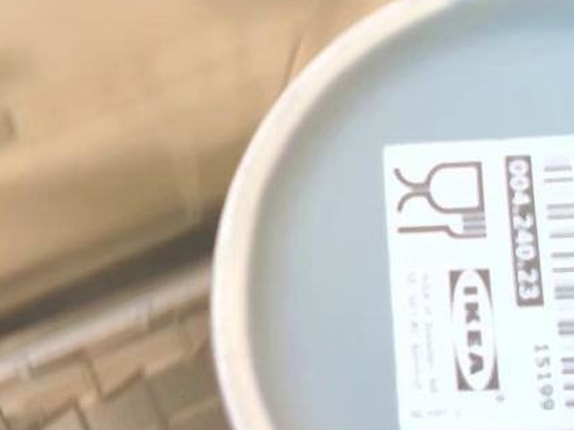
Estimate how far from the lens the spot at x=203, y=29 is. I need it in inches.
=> 11.2 in
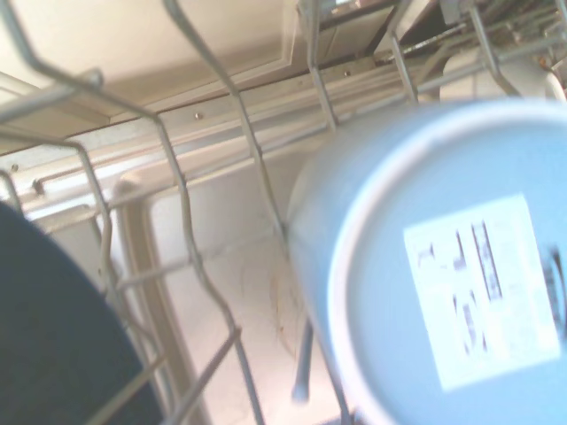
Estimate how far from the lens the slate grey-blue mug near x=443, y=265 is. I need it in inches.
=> 4.2 in
